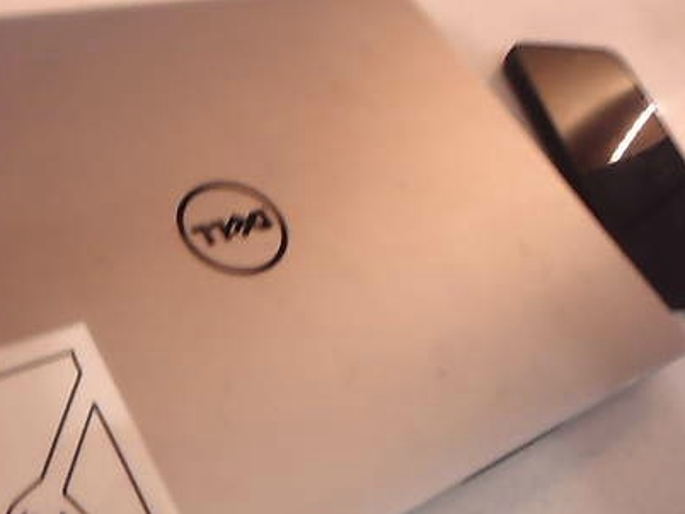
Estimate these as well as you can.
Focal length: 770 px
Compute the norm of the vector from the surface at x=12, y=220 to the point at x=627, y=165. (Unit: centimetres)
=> 29.7
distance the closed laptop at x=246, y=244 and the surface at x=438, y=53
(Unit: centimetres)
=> 16.4
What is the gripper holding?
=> No gripper is clearly visible
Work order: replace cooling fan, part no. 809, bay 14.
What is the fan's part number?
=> Part no. 809
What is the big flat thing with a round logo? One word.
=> Laptop
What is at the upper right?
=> It is a dark, glossy object with a bright reflection on it.
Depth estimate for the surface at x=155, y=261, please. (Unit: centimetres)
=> 24.9
